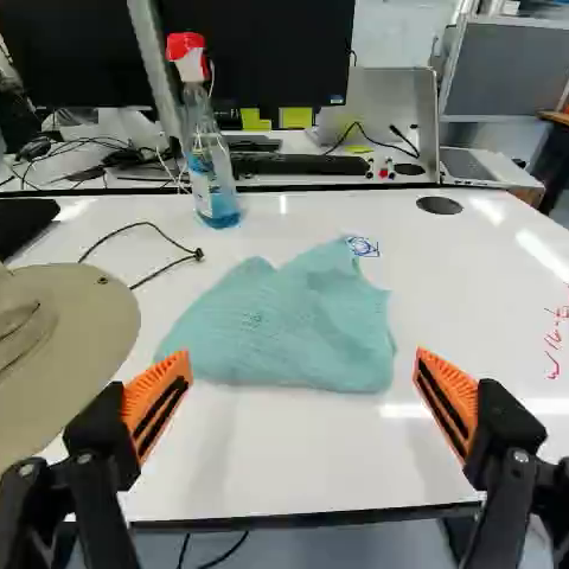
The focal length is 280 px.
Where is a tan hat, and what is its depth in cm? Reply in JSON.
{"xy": [16, 349], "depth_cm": 23.8}
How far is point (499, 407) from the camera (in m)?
0.115
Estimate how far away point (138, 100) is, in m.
0.571
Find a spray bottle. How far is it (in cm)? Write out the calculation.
Pixel: (208, 157)
Opposite edges: (182, 133), (217, 126)
Apparent span = √((217 − 182)² + (133 − 126)²) = 36 px
Physical span ≈ 5.3 cm
Distance from the camera = focal length × physical span ÷ apparent span = 280 × 5.3 ÷ 36 = 41.2 cm
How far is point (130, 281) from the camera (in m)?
0.379
